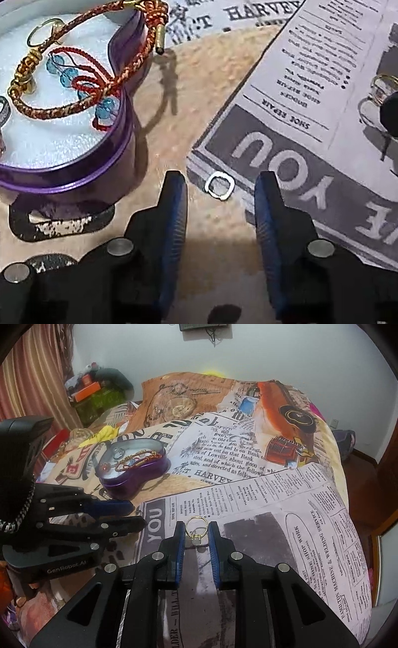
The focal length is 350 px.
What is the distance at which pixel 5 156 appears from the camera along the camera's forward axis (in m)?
0.095

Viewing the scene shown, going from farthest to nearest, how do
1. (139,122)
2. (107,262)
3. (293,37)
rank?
(293,37)
(139,122)
(107,262)

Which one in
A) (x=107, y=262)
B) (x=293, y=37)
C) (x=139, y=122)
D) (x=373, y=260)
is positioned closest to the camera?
(x=107, y=262)

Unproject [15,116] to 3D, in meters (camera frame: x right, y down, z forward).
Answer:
(-0.065, -0.013, 0.108)

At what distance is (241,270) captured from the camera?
0.111 m

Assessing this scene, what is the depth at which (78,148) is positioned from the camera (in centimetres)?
9.7

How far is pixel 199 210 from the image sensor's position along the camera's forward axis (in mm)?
125

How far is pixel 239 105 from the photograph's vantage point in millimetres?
144

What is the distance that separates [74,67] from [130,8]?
33mm

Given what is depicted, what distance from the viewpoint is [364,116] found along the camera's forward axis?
0.462 feet

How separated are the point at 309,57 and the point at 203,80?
0.055 m

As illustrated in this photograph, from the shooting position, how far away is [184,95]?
146 mm

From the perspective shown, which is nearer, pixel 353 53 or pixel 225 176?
pixel 225 176

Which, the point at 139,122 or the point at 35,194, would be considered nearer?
the point at 35,194

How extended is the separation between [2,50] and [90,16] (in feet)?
0.142

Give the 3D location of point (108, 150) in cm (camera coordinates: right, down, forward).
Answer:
(-2.7, -0.3, 10.1)

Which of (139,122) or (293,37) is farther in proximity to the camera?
(293,37)

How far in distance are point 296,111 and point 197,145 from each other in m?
0.045

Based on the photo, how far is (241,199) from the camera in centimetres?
12.7

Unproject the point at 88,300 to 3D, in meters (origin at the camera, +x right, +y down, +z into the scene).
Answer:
(-0.024, 0.031, 0.068)

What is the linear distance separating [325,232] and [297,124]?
0.154ft

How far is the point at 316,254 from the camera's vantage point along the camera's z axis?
7.9cm

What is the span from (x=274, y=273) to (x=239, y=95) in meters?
0.085
